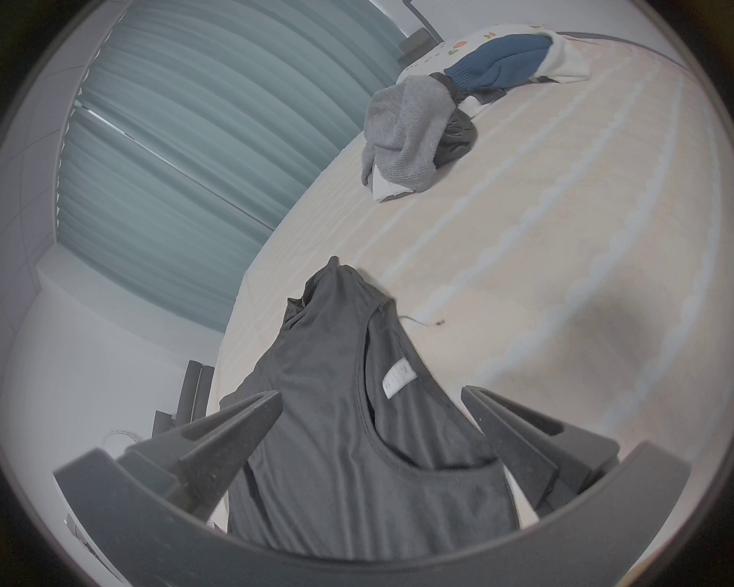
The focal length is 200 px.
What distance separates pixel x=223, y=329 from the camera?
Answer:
213.1 cm.
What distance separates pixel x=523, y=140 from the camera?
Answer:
17.0 cm.
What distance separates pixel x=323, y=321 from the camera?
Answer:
27.7 cm.
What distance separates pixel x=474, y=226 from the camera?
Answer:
18.2 cm.
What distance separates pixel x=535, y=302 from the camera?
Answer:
11.8 cm.
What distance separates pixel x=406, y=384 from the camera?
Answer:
15.8 cm.
